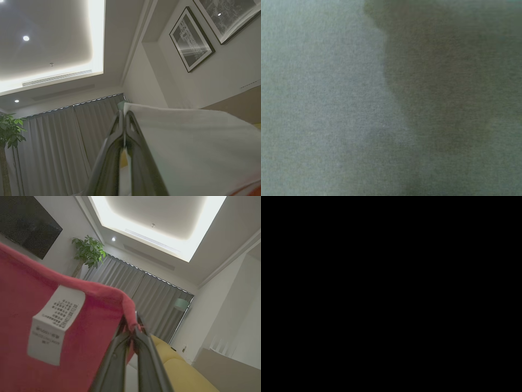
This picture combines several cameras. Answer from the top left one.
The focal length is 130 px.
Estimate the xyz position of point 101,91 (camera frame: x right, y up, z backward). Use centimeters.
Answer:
(-81.5, 17.2, -370.3)

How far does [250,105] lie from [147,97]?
157.2cm

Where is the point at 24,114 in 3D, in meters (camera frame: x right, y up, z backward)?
(-2.617, -0.404, -3.081)

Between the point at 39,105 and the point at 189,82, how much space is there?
11.324ft

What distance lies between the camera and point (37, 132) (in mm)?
3036

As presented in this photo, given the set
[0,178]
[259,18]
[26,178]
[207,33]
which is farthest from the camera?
[26,178]

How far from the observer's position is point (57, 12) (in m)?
1.614

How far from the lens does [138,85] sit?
2.632 meters

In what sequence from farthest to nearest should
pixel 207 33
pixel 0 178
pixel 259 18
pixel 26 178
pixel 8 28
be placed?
1. pixel 26 178
2. pixel 0 178
3. pixel 8 28
4. pixel 207 33
5. pixel 259 18

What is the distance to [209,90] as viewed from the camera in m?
1.482

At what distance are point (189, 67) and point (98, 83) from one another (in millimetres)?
2303

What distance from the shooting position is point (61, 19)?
5.629 ft

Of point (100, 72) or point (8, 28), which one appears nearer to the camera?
point (8, 28)

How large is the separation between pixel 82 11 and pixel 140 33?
86.3 cm

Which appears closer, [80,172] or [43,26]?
[43,26]

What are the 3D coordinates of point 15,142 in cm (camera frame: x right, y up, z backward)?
(-215.0, -84.1, -227.3)

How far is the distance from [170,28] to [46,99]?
10.383 ft

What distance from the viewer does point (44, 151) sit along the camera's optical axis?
2916 mm

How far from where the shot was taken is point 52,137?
306.3 centimetres

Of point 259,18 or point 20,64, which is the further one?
point 20,64

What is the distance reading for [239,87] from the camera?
3.934 feet

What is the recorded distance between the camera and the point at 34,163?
109.65 inches

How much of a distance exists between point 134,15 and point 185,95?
4.321 ft
